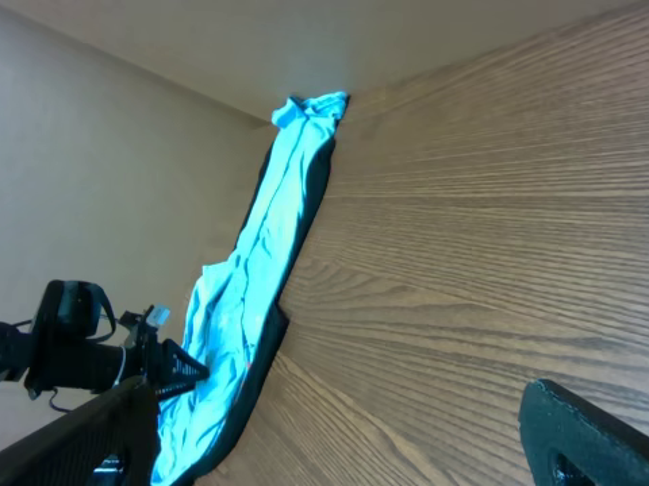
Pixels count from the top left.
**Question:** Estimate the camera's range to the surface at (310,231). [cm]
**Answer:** The surface at (310,231) is at a depth of 60.7 centimeters.

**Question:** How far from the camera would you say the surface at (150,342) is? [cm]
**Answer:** The camera is separated from the surface at (150,342) by 57.5 centimeters.

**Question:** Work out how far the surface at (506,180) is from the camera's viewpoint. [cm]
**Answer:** In this image, the depth of the surface at (506,180) is roughly 36.3 centimeters.

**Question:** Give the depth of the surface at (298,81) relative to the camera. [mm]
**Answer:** The surface at (298,81) lies at roughly 664 millimeters from the camera.

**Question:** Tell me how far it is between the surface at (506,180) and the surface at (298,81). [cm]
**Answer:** Straight-line distance, the surface at (506,180) to the surface at (298,81): 40.6 centimeters.

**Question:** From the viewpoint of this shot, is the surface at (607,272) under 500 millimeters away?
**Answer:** yes

